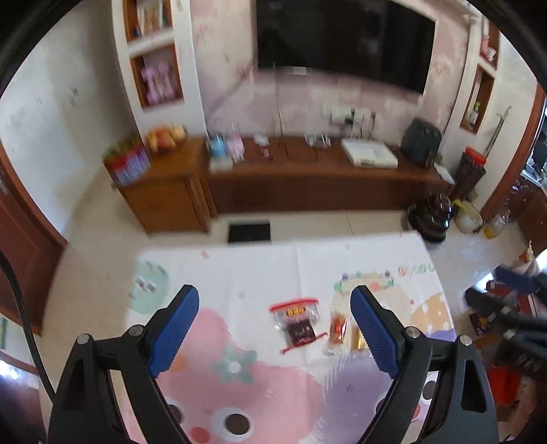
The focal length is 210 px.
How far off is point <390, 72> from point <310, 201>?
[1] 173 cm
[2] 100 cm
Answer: [2]
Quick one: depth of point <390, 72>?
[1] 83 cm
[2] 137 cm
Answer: [1]
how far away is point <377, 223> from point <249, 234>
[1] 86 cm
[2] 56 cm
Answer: [1]
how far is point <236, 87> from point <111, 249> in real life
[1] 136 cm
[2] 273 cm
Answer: [1]
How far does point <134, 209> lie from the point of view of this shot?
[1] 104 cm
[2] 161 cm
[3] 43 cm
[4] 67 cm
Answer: [1]
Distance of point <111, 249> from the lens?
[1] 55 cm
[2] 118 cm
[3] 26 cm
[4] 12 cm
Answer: [2]
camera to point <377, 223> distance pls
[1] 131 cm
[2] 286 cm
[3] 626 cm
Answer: [1]
